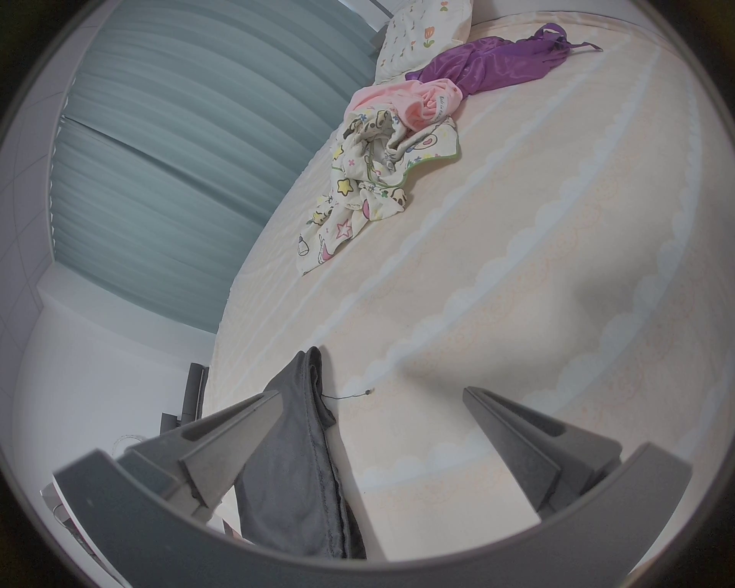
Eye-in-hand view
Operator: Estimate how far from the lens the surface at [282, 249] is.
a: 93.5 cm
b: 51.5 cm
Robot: b
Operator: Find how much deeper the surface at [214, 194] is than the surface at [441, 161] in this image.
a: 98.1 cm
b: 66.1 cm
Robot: a
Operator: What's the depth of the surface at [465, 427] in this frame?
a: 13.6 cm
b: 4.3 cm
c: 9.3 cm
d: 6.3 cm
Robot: c
